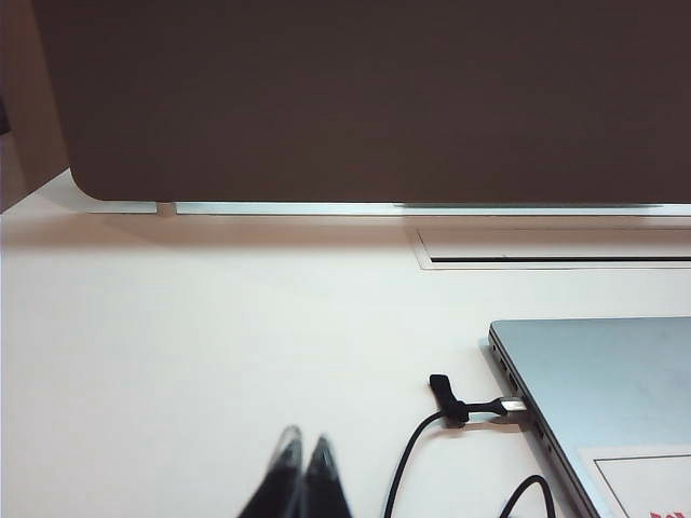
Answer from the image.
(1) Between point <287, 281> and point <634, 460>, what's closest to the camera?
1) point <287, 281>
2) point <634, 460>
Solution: 2
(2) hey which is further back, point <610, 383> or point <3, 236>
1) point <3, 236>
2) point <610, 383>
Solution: 1
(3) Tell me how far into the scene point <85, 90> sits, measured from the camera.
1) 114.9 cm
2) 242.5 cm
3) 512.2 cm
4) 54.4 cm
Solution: 4
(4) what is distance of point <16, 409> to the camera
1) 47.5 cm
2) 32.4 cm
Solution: 2
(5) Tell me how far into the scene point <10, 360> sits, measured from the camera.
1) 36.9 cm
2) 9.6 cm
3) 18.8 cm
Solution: 1
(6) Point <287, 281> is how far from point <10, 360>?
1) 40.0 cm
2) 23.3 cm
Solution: 2
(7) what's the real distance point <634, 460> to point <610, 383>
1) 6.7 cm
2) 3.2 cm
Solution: 1
